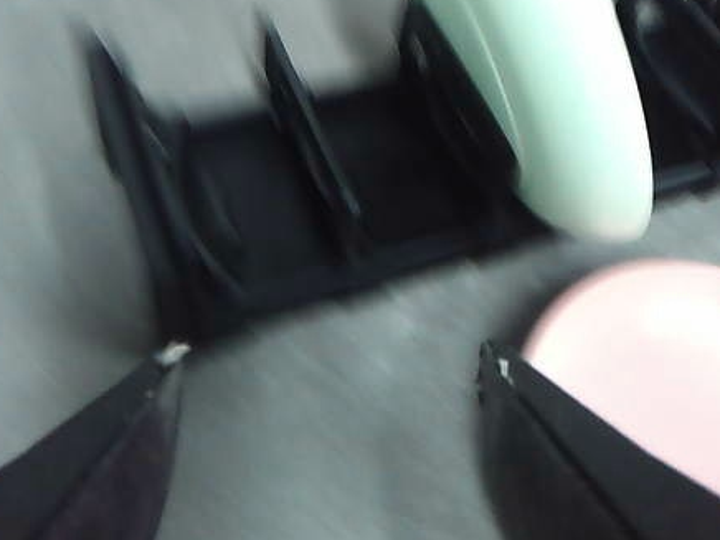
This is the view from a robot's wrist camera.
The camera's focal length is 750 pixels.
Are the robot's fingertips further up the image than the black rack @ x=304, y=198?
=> no
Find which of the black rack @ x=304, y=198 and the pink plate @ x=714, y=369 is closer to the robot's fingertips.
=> closer: the black rack
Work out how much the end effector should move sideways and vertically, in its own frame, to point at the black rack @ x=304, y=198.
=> left: 1.5 cm, down: 6.4 cm
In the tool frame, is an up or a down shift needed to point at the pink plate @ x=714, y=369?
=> down
